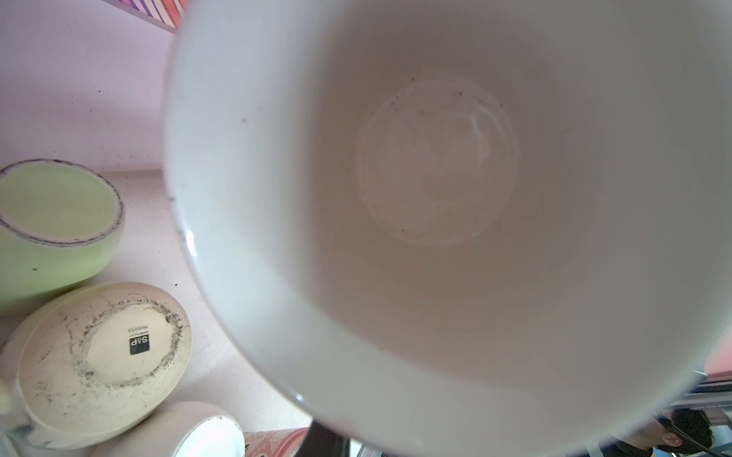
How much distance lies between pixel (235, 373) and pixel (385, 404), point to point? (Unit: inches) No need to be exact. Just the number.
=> 12
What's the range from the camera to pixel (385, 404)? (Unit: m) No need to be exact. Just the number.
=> 0.06
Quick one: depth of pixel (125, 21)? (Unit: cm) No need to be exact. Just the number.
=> 36
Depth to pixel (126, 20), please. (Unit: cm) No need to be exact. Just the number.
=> 36
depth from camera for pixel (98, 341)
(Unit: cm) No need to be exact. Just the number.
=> 16
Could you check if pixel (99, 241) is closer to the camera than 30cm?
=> yes
